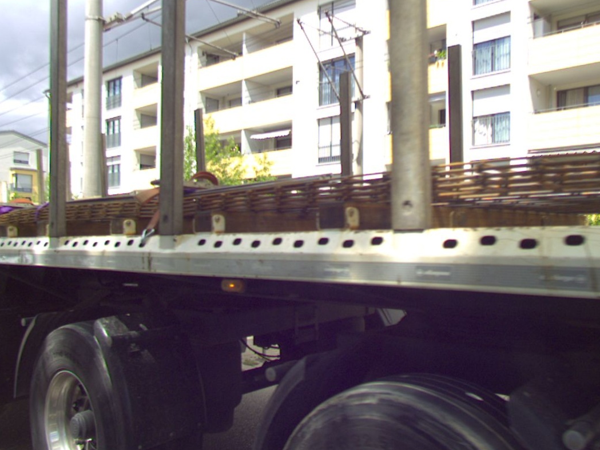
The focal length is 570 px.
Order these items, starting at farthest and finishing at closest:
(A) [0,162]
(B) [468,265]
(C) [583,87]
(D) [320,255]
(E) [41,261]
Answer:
(A) [0,162] → (E) [41,261] → (D) [320,255] → (B) [468,265] → (C) [583,87]

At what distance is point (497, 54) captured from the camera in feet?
4.12

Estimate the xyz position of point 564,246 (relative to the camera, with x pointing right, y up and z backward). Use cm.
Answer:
(59, -5, -126)

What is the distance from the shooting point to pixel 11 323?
8.62 meters

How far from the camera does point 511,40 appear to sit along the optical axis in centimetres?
127

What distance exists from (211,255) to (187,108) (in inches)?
26.5

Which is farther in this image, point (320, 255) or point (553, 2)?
point (320, 255)

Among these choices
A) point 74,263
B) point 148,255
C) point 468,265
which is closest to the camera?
point 468,265

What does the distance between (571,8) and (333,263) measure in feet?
3.88

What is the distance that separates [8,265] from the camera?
126 inches

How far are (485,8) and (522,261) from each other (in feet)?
1.84

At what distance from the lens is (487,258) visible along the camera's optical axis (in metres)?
1.50

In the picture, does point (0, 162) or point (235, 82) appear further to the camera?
point (0, 162)

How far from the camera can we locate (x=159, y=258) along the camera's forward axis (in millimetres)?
2522

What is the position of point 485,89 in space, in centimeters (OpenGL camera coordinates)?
(41, 29, -125)

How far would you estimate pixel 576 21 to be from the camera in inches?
48.2

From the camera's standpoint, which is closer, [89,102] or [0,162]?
[89,102]

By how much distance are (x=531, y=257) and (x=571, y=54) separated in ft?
1.46

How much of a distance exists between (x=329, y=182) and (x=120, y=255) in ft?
3.44

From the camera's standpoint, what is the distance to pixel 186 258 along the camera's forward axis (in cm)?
239

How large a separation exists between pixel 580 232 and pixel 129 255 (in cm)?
188

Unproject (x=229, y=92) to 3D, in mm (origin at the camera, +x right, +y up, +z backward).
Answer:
(-234, 427, -1911)

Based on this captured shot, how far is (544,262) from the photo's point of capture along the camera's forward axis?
3.98 ft
